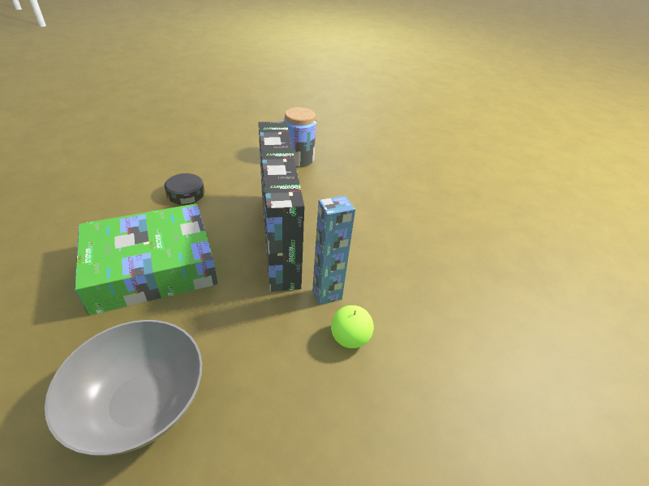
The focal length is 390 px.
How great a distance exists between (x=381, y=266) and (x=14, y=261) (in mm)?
693

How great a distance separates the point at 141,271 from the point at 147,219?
0.141 metres

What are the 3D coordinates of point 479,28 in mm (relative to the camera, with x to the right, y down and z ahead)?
(941, -1307, 2373)

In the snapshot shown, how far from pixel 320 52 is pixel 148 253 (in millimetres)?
1484

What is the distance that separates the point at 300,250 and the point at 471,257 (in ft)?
1.258

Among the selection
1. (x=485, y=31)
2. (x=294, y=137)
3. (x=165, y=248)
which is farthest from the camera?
(x=485, y=31)

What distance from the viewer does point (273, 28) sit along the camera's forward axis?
2.063 m

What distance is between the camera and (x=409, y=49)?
1934 mm

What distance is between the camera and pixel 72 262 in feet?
2.400

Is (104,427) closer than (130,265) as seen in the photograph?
Yes

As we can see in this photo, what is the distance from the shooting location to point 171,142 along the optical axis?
1.090 m

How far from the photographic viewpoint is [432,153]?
45.03 inches

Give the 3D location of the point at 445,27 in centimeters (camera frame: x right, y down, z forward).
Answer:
(73.1, -130.3, 234.8)

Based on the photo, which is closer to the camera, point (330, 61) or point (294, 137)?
point (294, 137)

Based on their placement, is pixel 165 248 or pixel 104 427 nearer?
pixel 104 427

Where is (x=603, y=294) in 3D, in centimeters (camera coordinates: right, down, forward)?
(54.3, 10.0, 75.9)

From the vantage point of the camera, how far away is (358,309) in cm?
61.5

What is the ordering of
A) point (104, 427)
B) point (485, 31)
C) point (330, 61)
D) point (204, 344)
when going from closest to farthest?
point (104, 427)
point (204, 344)
point (330, 61)
point (485, 31)

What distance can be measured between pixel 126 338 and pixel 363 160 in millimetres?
750

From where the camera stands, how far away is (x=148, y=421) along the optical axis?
0.521 meters

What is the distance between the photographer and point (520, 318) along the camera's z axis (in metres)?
0.700

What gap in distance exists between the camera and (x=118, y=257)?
25.92 inches

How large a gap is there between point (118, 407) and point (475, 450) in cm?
48.9
